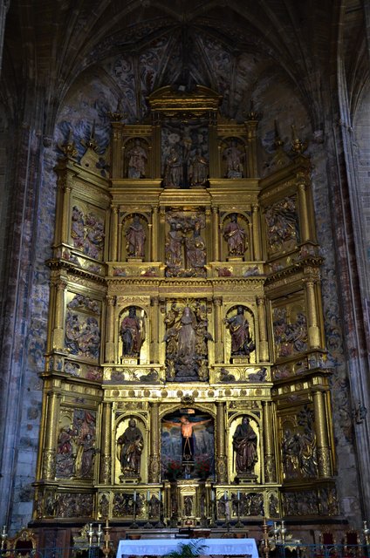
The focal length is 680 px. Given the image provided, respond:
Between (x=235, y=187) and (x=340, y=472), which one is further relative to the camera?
(x=235, y=187)

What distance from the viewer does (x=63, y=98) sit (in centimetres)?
2161

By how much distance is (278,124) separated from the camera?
22719 millimetres

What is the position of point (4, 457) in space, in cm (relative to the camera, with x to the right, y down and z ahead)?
(-448, 444, 1681)

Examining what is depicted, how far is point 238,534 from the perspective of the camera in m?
16.8

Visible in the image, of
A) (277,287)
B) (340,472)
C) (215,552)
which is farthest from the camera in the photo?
(277,287)

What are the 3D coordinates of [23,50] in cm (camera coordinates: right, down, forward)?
(-494, -700, 2066)

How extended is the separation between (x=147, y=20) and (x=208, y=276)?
913cm

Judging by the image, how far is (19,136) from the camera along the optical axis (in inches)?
792

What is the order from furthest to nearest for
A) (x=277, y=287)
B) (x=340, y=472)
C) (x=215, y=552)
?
1. (x=277, y=287)
2. (x=340, y=472)
3. (x=215, y=552)

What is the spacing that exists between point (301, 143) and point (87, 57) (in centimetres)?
756

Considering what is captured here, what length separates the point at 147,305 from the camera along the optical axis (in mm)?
20984

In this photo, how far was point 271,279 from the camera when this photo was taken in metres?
20.8

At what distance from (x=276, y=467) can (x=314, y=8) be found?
13.6 m

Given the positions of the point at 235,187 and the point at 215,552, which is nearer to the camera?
the point at 215,552

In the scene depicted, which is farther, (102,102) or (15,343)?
(102,102)

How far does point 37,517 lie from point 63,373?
3749mm

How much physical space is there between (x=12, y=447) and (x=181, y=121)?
12.6 metres

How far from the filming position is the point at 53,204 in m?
20.6

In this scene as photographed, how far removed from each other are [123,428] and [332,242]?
8067 mm

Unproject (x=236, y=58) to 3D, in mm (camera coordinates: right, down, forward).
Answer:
(1820, -7723, 23703)

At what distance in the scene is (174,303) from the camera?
69.8 feet

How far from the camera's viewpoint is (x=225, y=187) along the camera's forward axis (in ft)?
72.8
